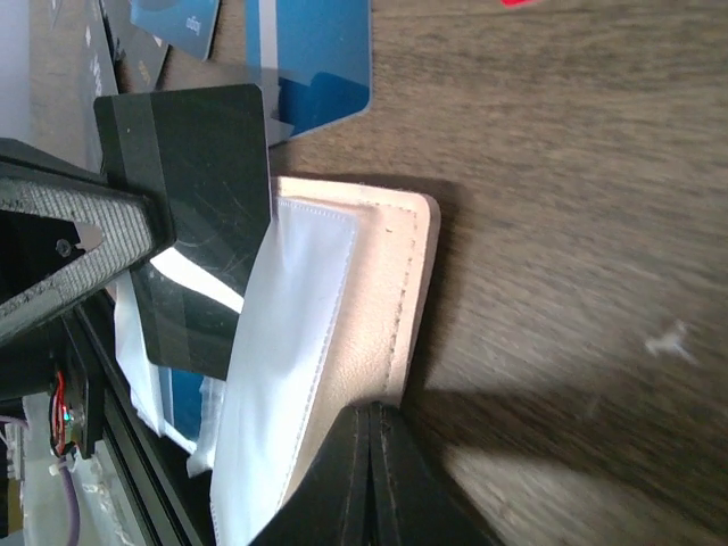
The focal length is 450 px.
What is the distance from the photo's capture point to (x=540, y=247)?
7.1 cm

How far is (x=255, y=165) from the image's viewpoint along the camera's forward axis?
11.7 centimetres

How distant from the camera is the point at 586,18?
6.4 centimetres

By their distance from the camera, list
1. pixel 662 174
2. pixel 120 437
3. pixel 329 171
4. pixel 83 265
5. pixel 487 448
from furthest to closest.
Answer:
pixel 120 437
pixel 83 265
pixel 329 171
pixel 487 448
pixel 662 174

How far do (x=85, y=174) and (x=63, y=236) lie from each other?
4.4cm

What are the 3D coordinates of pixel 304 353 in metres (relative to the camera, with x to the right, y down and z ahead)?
(-0.013, 0.018, 0.101)

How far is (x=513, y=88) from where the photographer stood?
0.238ft

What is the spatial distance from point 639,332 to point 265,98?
0.365 ft

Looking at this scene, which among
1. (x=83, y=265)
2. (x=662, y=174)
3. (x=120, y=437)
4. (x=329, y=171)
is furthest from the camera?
(x=120, y=437)

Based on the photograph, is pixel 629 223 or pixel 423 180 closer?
pixel 629 223

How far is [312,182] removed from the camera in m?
0.107

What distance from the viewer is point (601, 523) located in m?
0.066

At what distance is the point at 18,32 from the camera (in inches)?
19.42

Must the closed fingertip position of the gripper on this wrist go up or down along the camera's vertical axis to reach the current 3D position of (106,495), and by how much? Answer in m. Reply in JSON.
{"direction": "down", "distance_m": 0.102}

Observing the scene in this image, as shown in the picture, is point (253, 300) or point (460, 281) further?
point (253, 300)

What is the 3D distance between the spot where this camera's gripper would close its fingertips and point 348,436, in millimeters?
19

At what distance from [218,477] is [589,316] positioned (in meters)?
0.114

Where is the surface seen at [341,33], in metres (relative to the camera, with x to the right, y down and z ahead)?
(-0.005, -0.056, 0.102)

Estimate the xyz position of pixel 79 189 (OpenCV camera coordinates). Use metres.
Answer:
(-0.080, -0.024, 0.125)

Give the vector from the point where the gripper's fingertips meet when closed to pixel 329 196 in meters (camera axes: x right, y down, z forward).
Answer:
(-0.009, -0.052, 0.007)

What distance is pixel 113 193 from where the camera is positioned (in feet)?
0.414

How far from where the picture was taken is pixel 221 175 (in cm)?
12.1

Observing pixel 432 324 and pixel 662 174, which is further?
pixel 432 324

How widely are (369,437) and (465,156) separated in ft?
0.175

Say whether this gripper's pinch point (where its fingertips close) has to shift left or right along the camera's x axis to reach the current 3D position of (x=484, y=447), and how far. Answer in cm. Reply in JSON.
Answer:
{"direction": "right", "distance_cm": 2.1}
